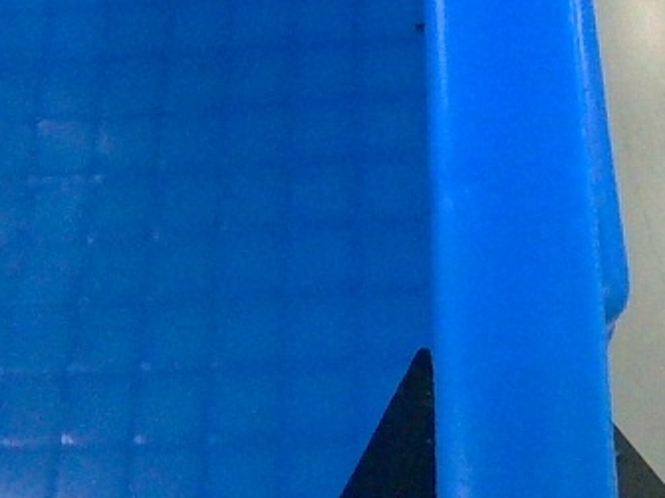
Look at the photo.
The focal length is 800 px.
Query: Less than 130 mm from the camera: is that where the point at (433, 421) is?
Result: Yes.
Query: Depth reading at the point at (592, 409)?
Result: 68 mm.
Query: Between the point at (167, 10) and the point at (517, 157), which is at greater depth?
Result: The point at (167, 10).
Query: What distance is the point at (544, 34) from the camera at?
Result: 75 mm.
Query: Distance of the point at (223, 177) from the lens?
Result: 255 mm.
Query: what depth is the point at (338, 322) at
Result: 236 mm.
Query: The point at (433, 421) and the point at (338, 322): distance?
Result: 160 mm.
